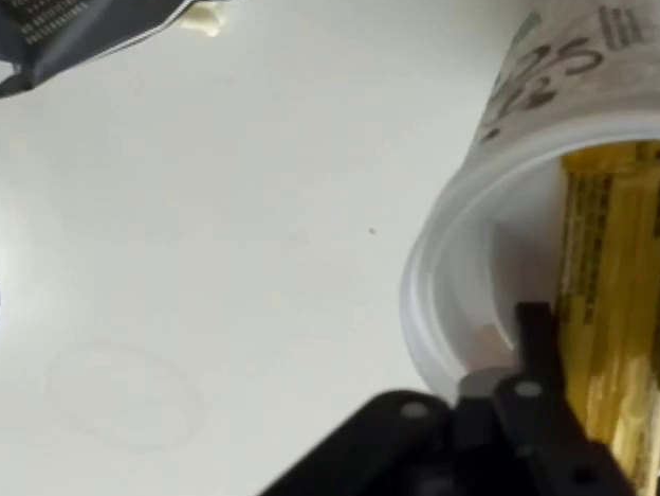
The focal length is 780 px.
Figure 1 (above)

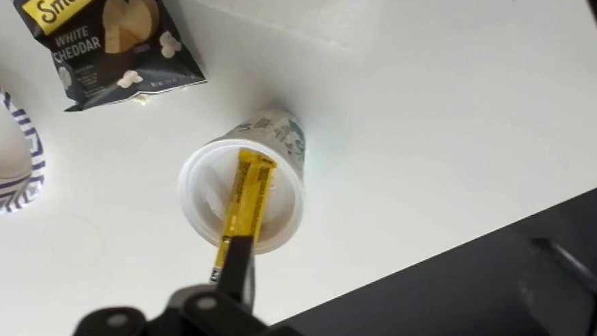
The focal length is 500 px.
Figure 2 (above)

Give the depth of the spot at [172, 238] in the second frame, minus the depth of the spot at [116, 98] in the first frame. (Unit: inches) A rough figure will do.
9
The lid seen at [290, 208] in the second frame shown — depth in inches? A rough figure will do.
14
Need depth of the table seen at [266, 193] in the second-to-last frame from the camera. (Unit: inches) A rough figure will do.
12
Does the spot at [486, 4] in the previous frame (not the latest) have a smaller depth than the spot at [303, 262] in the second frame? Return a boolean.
True
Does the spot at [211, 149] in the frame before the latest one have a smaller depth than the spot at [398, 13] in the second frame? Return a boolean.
True
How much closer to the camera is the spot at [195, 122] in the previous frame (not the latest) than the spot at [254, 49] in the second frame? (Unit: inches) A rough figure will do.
6
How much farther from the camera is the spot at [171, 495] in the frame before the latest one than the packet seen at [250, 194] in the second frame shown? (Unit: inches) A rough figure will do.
3
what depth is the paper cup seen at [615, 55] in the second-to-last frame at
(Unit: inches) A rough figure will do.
6
